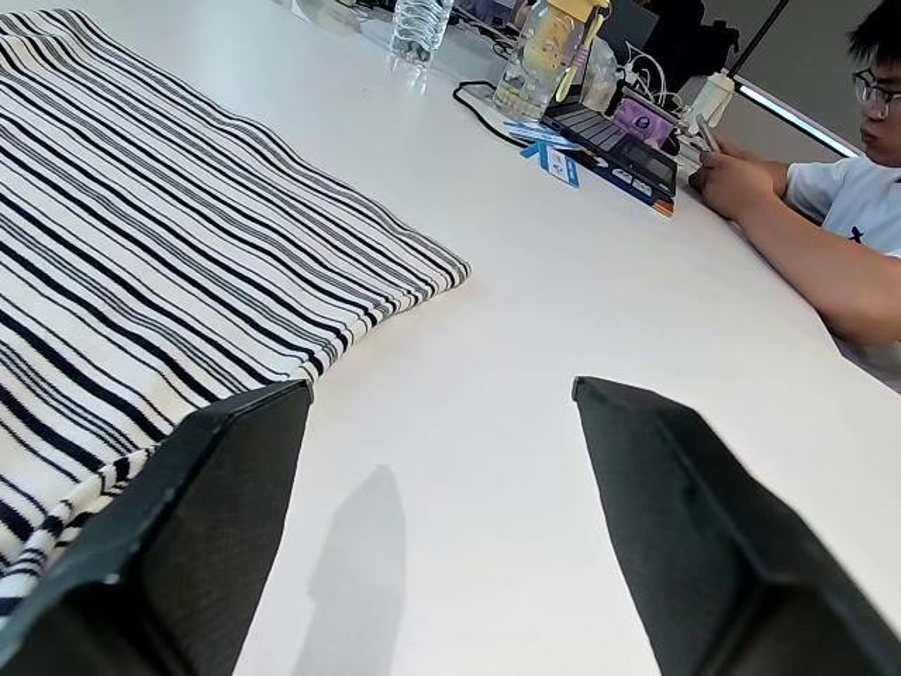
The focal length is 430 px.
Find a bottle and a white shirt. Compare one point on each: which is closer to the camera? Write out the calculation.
Bottle: pixel (420, 20), depth ≈ 54.0 cm
White shirt: pixel (852, 196), depth ≈ 65.8 cm
Comparison: 54.0 < 65.8
Answer: bottle
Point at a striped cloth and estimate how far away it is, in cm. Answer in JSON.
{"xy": [186, 266], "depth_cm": 18.9}
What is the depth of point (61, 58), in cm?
27.4
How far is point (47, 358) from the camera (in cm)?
13.8
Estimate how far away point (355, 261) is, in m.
0.23
